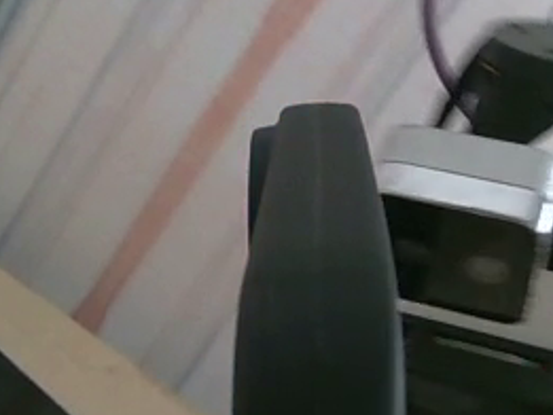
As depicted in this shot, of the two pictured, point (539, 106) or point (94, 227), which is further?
point (94, 227)

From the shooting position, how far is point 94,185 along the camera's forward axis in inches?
32.94

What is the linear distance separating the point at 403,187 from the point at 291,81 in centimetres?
60.4

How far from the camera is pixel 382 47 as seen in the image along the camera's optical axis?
754mm

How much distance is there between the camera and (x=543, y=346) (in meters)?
0.223

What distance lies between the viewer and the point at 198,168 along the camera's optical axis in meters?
0.813

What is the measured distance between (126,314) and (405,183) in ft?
2.346

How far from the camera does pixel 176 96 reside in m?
0.800

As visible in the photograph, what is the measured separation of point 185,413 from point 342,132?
723 millimetres

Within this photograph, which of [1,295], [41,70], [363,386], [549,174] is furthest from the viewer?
[41,70]

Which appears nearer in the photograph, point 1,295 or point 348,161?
point 348,161

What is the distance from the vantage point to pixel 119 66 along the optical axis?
2.636 feet

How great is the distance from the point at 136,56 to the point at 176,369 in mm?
324

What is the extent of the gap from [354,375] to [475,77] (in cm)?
24.3

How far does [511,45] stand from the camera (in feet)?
0.899

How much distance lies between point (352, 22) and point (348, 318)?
719mm

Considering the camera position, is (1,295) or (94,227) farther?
(94,227)

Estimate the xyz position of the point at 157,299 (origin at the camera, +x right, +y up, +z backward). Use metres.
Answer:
(-0.121, -0.095, -0.853)

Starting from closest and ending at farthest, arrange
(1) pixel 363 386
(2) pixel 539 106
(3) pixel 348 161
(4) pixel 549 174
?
(1) pixel 363 386
(3) pixel 348 161
(4) pixel 549 174
(2) pixel 539 106

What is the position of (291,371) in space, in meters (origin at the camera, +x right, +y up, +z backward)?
(0.001, -0.011, -0.057)

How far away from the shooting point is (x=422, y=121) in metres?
0.761

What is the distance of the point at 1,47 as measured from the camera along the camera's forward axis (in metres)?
0.820

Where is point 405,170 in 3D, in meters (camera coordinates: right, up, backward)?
(0.029, 0.008, -0.187)
